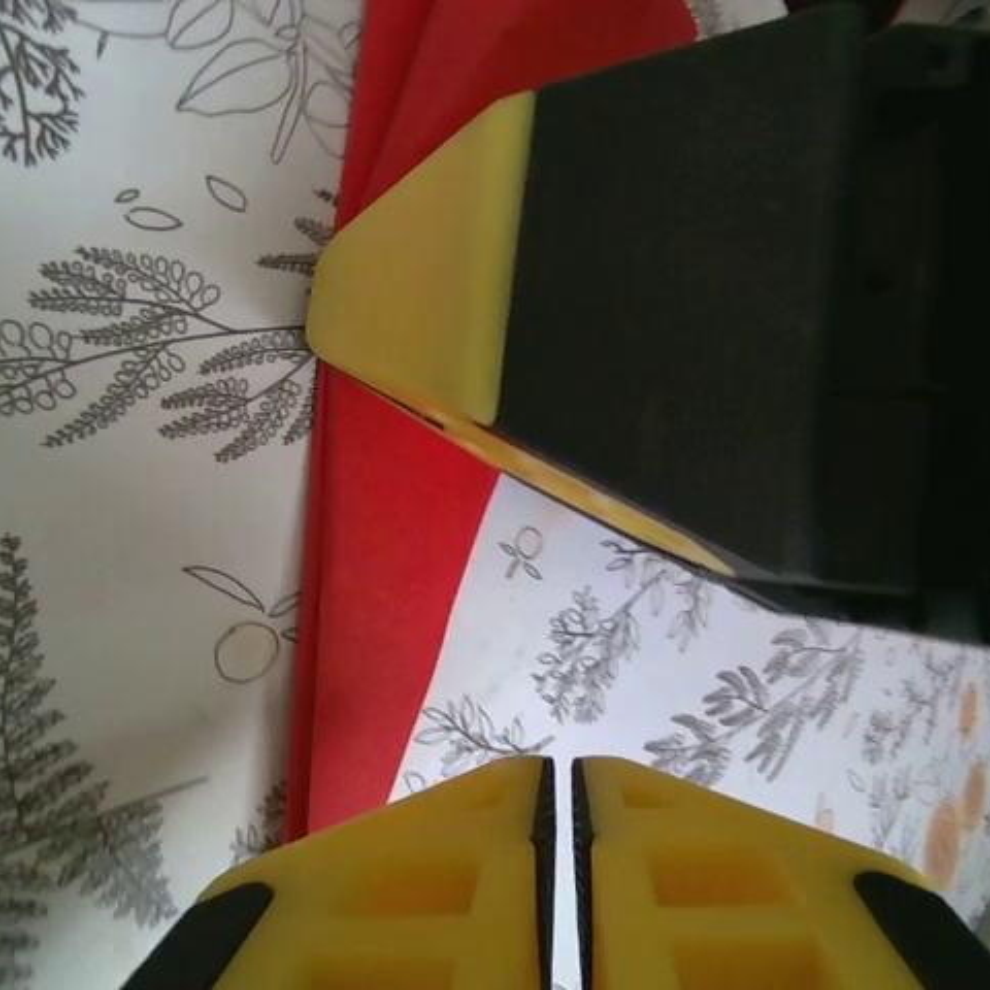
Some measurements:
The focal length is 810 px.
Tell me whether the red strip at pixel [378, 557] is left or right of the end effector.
left
